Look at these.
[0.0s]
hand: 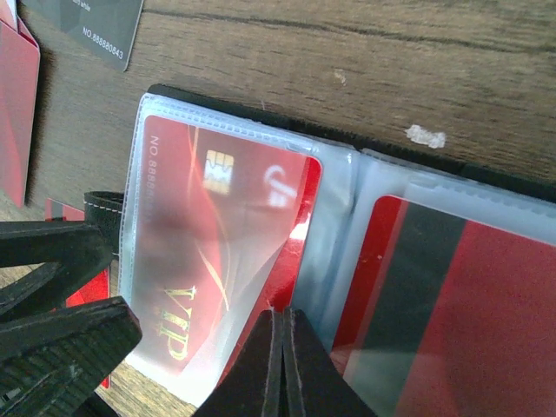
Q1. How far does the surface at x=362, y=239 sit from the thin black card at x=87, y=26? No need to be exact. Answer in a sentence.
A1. The thin black card at x=87, y=26 and the surface at x=362, y=239 are 135mm apart.

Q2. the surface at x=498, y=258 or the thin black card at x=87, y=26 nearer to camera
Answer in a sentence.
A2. Between the thin black card at x=87, y=26 and the surface at x=498, y=258, the nearer to the camera turns out to be the surface at x=498, y=258.

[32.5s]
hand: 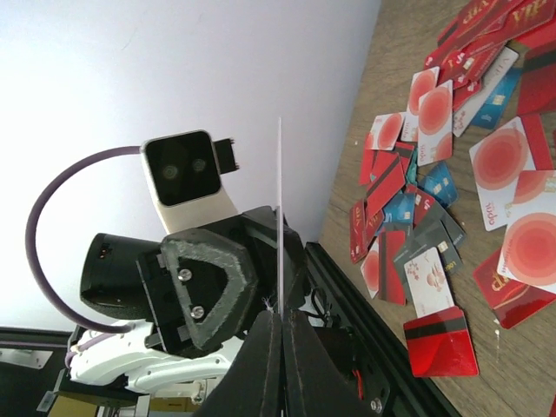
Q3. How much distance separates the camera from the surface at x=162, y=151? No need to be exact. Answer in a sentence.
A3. The camera sees the surface at x=162, y=151 at a depth of 207mm.

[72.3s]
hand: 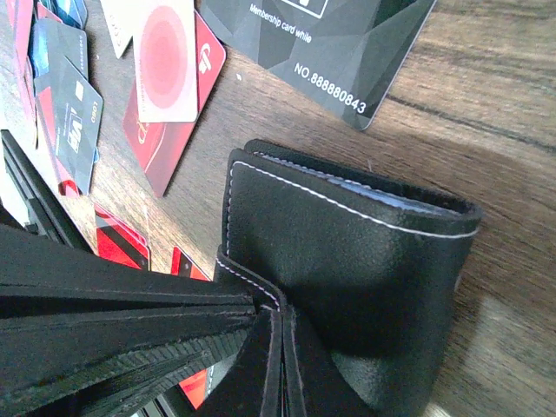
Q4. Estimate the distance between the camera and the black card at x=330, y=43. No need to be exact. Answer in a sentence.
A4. From the viewpoint of this photo, the black card at x=330, y=43 is 91mm away.

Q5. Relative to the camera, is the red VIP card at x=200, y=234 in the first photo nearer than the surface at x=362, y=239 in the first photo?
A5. No

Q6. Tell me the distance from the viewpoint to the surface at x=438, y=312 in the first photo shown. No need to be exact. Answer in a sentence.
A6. Measured from the camera, the surface at x=438, y=312 in the first photo shown is 69mm away.

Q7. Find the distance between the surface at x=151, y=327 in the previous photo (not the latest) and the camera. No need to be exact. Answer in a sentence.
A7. The depth of the surface at x=151, y=327 in the previous photo (not the latest) is 354mm.

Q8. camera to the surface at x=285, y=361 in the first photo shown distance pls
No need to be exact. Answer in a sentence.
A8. From the lens, the surface at x=285, y=361 in the first photo shown is about 68mm away.

